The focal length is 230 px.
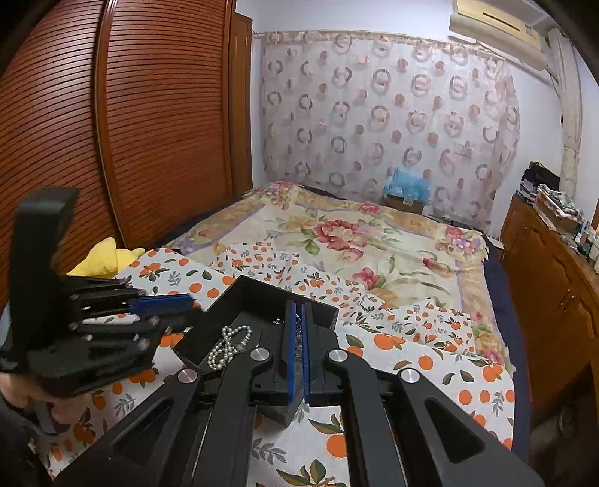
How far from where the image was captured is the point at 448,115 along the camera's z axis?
1271mm

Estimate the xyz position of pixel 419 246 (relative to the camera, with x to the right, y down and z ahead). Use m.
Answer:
(0.565, -0.029, 0.975)

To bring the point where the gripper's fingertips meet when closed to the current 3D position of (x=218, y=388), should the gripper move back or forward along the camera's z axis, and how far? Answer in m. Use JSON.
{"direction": "back", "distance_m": 0.068}

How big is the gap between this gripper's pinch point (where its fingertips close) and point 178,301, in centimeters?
11.3

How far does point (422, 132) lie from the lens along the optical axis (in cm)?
146.2

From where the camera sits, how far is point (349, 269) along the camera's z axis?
0.832 metres

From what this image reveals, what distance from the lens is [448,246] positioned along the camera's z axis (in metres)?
0.979

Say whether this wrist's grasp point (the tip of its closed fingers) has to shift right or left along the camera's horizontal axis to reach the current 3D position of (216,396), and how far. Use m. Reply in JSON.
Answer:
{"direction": "left", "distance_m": 0.026}

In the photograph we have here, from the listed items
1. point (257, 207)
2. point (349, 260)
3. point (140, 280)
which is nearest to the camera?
point (140, 280)

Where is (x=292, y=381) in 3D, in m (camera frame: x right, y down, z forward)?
(-0.002, 0.044, 0.070)

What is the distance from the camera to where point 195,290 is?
0.333m

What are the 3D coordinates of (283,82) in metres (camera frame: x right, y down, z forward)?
(-0.129, -1.530, 1.664)

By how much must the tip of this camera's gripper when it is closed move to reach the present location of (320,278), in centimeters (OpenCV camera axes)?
(7.0, 4.5, 61.7)

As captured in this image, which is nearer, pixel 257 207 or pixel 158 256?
pixel 158 256

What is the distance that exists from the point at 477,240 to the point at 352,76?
5.005 feet

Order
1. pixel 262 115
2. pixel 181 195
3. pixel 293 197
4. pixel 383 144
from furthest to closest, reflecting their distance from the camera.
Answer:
pixel 262 115 > pixel 383 144 > pixel 293 197 > pixel 181 195

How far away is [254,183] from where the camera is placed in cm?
236.0

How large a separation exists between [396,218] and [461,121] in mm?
1115

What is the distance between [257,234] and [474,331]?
924 millimetres

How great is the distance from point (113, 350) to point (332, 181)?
2.089 meters

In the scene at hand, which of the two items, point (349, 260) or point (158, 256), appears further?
point (349, 260)

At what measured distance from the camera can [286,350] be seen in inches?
3.24

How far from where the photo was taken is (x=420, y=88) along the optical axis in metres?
1.264

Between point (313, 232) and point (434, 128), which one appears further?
point (434, 128)

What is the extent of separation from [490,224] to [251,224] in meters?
1.924

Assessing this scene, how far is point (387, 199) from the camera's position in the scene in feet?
5.518

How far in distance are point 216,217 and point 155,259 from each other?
670 millimetres
